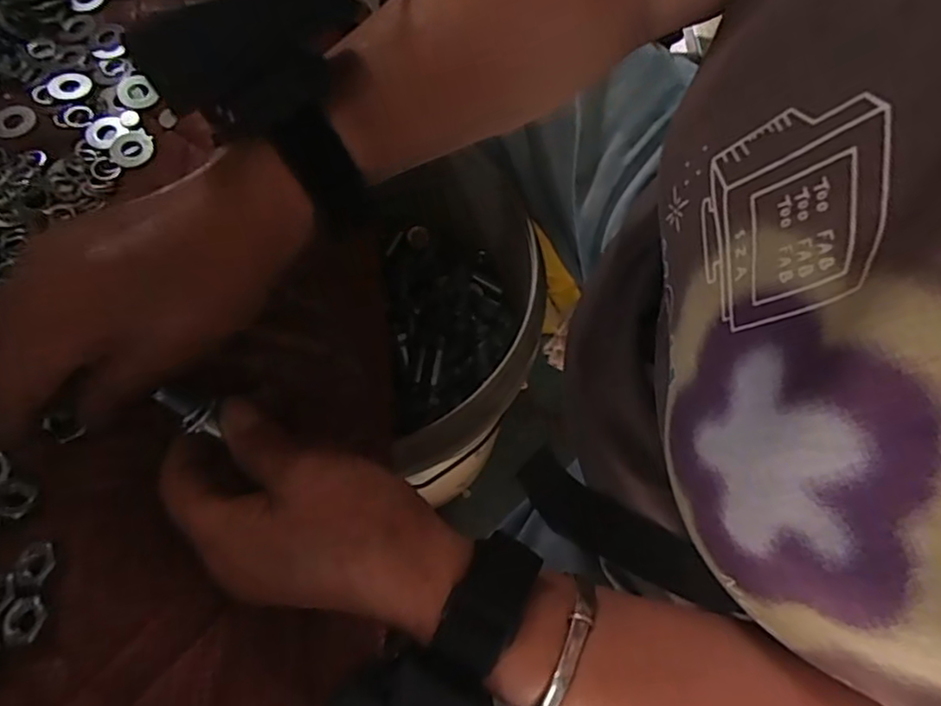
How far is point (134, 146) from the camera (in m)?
0.32
